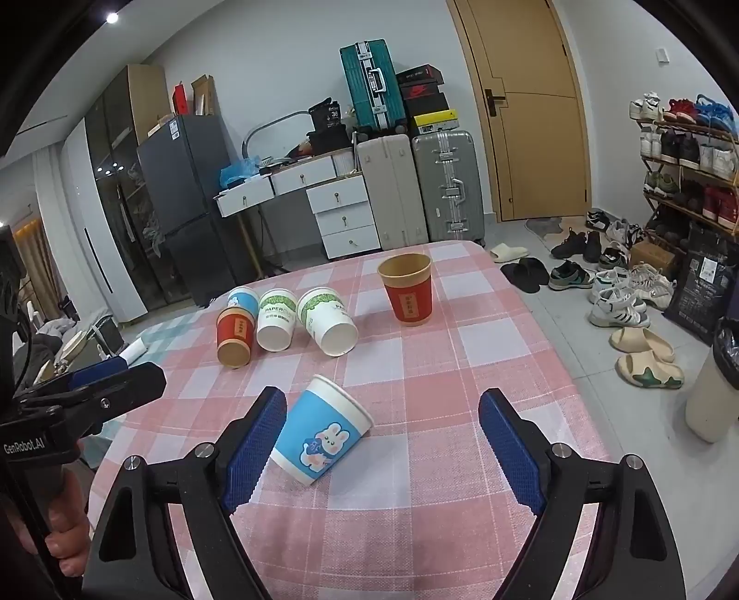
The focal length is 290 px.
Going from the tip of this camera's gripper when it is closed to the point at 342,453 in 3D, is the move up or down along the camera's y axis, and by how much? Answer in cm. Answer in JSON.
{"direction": "down", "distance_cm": 8.3}

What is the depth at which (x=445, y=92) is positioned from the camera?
65.24 inches

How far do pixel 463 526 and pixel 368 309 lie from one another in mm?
351

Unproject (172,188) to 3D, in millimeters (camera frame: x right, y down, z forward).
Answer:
(-1541, -946, 1504)

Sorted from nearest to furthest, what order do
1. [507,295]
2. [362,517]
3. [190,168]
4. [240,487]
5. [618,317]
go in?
[240,487], [362,517], [507,295], [618,317], [190,168]

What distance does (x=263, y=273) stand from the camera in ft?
6.942

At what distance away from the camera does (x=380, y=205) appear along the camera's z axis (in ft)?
5.393

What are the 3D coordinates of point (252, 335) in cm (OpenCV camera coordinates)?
(-21.3, 3.2, 43.5)

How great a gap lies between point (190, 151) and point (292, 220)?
1.044 m

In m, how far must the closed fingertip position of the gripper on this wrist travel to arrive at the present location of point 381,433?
0.150

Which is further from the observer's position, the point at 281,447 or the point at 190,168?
the point at 190,168

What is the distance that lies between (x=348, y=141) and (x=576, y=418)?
1818mm

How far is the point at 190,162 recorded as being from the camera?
4.667 feet

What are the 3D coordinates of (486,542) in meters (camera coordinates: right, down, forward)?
(0.077, 0.165, 0.146)

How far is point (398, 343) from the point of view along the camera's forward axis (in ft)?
1.206

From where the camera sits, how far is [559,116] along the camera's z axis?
165.2 cm

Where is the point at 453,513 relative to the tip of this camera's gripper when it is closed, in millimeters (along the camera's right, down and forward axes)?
(55, 116, 45)

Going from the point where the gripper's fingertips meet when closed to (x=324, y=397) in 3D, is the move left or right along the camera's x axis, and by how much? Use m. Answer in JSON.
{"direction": "left", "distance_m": 0.048}

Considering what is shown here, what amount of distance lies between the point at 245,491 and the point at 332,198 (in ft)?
5.793

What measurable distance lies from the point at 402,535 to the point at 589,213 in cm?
273.4

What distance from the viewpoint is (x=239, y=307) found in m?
0.443

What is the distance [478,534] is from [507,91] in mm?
2673

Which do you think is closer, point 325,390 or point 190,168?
point 325,390

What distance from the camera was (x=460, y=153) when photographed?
4.654 feet

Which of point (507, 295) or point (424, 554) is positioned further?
point (507, 295)

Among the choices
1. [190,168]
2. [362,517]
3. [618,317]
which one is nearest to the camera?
[362,517]

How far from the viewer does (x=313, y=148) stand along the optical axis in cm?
154.0
